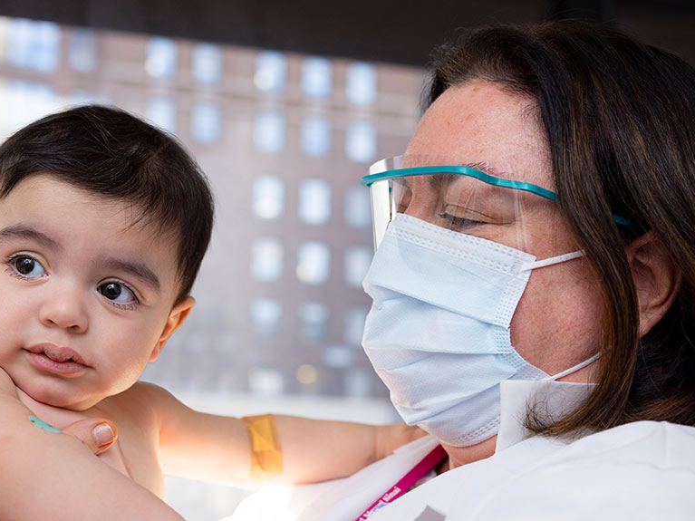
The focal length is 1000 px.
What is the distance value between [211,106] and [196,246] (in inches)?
70.9

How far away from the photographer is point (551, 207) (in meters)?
1.17

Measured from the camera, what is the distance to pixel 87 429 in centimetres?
119

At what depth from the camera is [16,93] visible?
9.87 feet

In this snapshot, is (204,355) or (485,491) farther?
(204,355)

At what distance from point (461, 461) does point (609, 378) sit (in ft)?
0.83

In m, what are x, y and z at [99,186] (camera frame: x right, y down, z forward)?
(-0.31, -0.09, 1.24)

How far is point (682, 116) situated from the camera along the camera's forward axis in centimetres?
116

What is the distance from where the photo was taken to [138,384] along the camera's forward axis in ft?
4.91

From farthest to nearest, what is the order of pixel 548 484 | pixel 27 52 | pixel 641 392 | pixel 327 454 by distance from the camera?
pixel 27 52 > pixel 327 454 > pixel 641 392 > pixel 548 484

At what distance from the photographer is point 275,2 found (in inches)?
127

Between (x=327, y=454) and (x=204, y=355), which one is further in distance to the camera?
(x=204, y=355)

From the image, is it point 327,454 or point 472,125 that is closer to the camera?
point 472,125

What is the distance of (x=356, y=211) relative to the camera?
328 cm

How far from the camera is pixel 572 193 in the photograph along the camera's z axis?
3.68ft

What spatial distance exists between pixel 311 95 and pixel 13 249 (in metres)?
2.10

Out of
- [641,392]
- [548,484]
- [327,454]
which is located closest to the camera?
[548,484]

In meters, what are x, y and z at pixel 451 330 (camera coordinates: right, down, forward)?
(0.12, 0.08, 1.19)

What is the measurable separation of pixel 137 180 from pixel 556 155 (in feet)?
1.73

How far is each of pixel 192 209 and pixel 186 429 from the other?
1.18ft

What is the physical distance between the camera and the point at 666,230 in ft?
3.60

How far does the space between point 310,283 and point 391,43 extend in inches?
33.3

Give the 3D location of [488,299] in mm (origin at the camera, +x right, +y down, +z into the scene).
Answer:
(163, 45, 1174)
